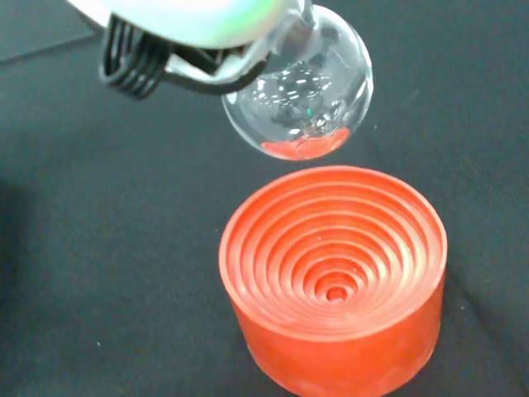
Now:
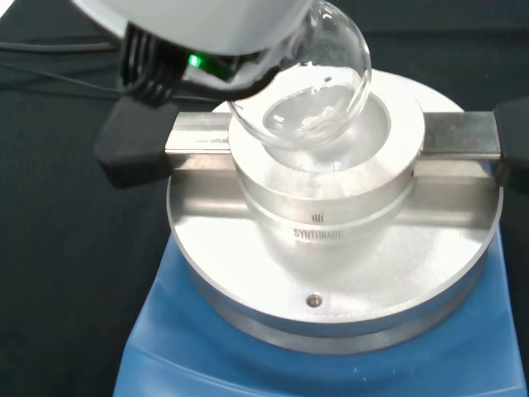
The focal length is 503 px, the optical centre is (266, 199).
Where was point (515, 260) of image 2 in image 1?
[25, 204]
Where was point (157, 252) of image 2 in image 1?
out of view
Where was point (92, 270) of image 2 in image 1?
out of view
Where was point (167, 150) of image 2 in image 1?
out of view
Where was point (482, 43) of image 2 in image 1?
[45, 56]
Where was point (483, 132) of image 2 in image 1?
out of view
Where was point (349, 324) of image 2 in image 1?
out of view
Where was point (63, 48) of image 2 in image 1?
out of view
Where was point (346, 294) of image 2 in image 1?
out of view
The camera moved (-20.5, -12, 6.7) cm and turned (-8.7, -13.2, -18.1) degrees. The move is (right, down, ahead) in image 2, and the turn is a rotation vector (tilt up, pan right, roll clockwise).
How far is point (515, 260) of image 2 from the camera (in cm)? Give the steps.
Match in image 1: (25, 204)
Lens distortion: small
Corrected for the turn = (25, 204) rotated by (8.7, 13.2, 18.1) degrees = (172, 77)
Shift in x = 172 − 515 = -343 px
Pixels from centre = 172 − 266 = -94 px
Depth = (focal length × move right − pixels from centre × move ahead) / shift = (503 × (-20.5) − (-94) × 6.7) / (-343) = (-10311.5 − (-629.8)) / (-343) = -9681.7 / (-343) = 28.2 cm
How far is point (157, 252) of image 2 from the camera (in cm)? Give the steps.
Match in image 1: out of view, so can't triangulate
Estimated depth ≈ 31.8 cm
